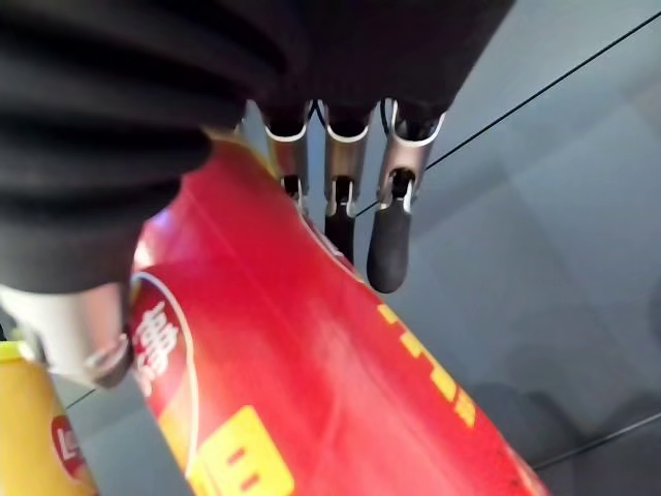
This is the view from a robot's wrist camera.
camera depth of point column 388, row 62: 66 millimeters
range offset point column 527, row 394 behind point column 309, row 66: 139 millimeters
point column 304, row 408 range from camera: 67 millimeters
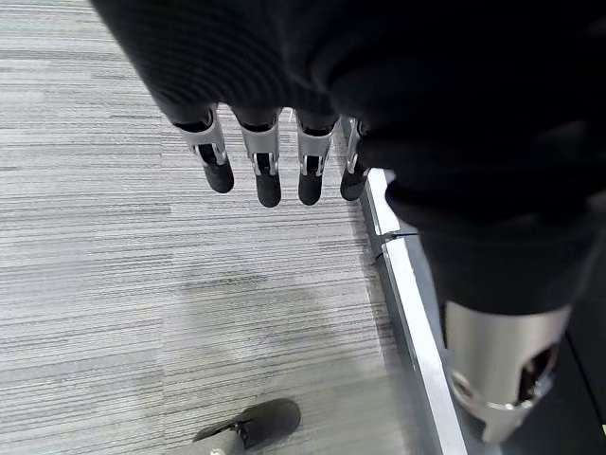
camera depth of point column 182, row 325: 530 millimeters
range offset point column 417, row 335 behind point column 488, row 437: 477 millimeters
point column 427, row 356 range from camera: 542 millimeters
